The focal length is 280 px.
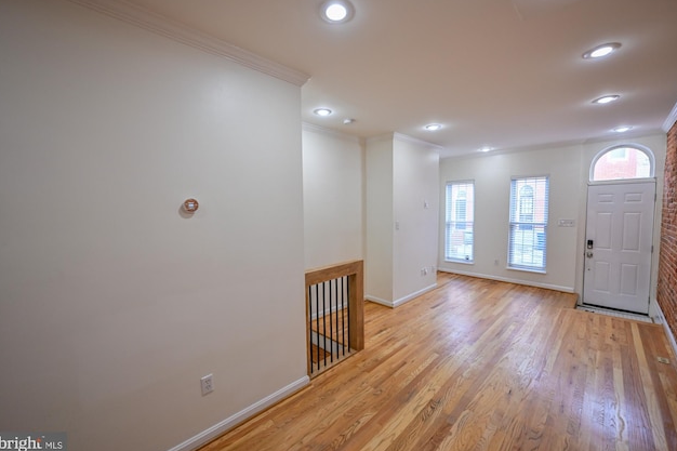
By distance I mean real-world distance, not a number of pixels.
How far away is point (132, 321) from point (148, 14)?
5.43 feet

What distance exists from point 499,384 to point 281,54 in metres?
3.12

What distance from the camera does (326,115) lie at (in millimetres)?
3189

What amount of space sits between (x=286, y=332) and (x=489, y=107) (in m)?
3.02

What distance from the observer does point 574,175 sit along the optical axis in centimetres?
469

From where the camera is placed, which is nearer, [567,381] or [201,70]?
[201,70]

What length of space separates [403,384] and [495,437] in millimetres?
736

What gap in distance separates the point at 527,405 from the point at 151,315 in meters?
2.69

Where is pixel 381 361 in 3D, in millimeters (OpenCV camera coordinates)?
(422, 1351, 2743)

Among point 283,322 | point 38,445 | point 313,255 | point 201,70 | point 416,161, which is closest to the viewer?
point 38,445

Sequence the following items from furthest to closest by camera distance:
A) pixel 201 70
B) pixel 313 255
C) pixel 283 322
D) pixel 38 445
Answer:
pixel 313 255
pixel 283 322
pixel 201 70
pixel 38 445

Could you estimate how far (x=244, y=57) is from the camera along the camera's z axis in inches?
73.9

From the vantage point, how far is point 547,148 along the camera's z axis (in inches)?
193

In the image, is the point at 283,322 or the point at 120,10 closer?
the point at 120,10

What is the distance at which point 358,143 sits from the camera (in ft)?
14.0

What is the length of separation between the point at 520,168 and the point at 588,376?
388 cm

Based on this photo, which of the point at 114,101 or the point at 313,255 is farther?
the point at 313,255

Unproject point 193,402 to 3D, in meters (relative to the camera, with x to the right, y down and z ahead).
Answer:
(-0.91, 1.11, 1.73)

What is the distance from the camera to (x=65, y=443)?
1335 mm

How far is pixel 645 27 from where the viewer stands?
5.28 feet

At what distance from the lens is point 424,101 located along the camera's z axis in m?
2.75

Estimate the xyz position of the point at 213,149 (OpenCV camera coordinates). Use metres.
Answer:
(-0.80, -0.48, 1.76)

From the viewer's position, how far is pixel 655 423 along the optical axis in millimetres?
1906
